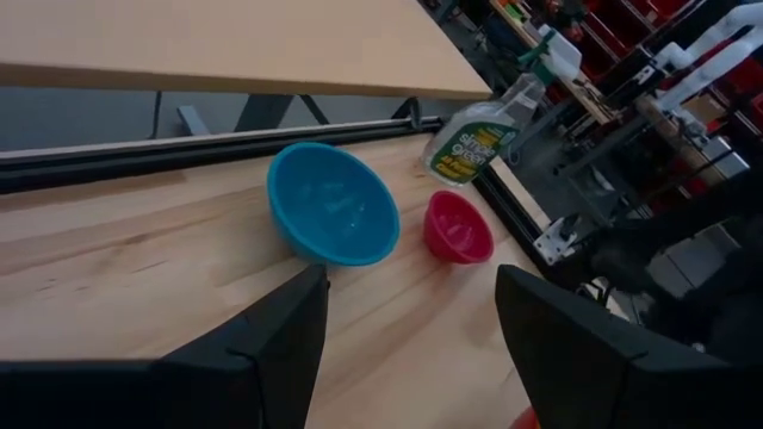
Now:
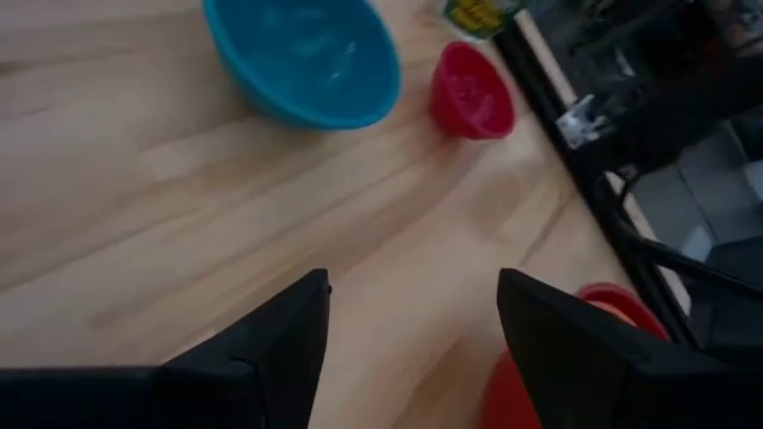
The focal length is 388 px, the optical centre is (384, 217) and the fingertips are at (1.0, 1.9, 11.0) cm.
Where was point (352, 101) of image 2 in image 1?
[364, 244]
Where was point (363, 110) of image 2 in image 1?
[372, 250]
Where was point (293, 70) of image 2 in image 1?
[321, 223]
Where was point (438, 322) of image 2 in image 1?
[442, 422]
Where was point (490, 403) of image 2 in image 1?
out of view
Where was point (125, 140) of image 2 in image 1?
[209, 280]
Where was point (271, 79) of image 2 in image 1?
[305, 230]
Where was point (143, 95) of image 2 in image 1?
[221, 248]
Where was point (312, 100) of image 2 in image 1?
[335, 244]
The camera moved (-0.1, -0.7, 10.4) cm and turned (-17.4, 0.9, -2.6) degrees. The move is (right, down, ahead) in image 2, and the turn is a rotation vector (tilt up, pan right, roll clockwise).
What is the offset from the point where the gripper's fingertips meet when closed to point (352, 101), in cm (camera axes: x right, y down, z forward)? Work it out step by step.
In image 1: (364, 244)
Lens distortion: small
With the camera's turn undone = (364, 244) rotated by (17.4, -0.9, 2.6) degrees = (359, 123)
Shift in y = 123 − 101 = 22 px
Pixels from centre = 123 − 217 = -94 px
Depth = (focal length × move down − pixels from centre × move ahead) ÷ shift = (388 × (-0.7) − (-94) × 10.4) ÷ 22 = (-271.6 − (-977.6)) ÷ 22 = 706 ÷ 22 = 32.1 cm
Right of the camera = (x − centre x) × depth ÷ focal length = (352 − 384) × 32.1 ÷ 388 = -2.6 cm
Down from the camera = (y − centre y) × depth ÷ focal length = (101 − 217) × 32.1 ÷ 388 = -9.6 cm
From the fingertips = (right, down, depth) − fingertips = (-2.6, -9.6, 32.1) − (1.0, 1.9, 11.0) = (-3.6, -11.5, 21.1) cm
Would closing now pinch that exact spot? no
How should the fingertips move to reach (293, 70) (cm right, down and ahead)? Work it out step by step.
In image 1: (321, 223)
Lens distortion: small
With the camera's turn undone = (321, 223) rotated by (17.4, -0.9, 2.6) degrees = (314, 99)
Shift in y = 99 − 70 = 29 px
Pixels from centre = 99 − 217 = -118 px
Depth = (focal length × move down − pixels from centre × move ahead) ÷ shift = (388 × (-0.7) − (-118) × 10.4) ÷ 29 = (-271.6 − (-1227.2)) ÷ 29 = 955.6 ÷ 29 = 33.0 cm
Right of the camera = (x − centre x) × depth ÷ focal length = (293 − 384) × 33.0 ÷ 388 = -7.7 cm
Down from the camera = (y − centre y) × depth ÷ focal length = (70 − 217) × 33.0 ÷ 388 = -12.5 cm
From the fingertips = (right, down, depth) − fingertips = (-7.7, -12.5, 33.0) − (1.0, 1.9, 11.0) = (-8.7, -14.4, 22.0) cm
Would closing now pinch that exact spot? no
